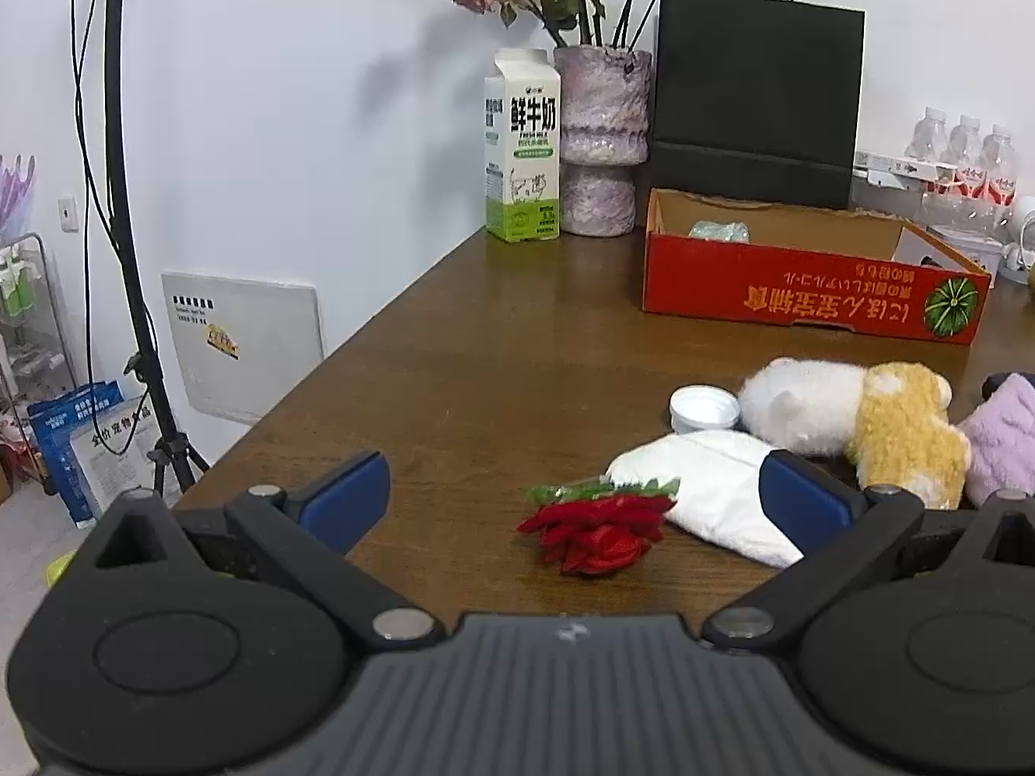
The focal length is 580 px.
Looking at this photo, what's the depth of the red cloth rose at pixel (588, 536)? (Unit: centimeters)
20.6 centimeters

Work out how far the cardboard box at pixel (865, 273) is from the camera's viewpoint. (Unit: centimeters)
45.3 centimeters

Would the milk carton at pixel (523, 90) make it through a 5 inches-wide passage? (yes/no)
yes

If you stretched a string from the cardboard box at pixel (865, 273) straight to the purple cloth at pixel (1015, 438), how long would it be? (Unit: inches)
9.8 inches

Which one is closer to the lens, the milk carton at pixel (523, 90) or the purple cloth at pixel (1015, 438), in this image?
the purple cloth

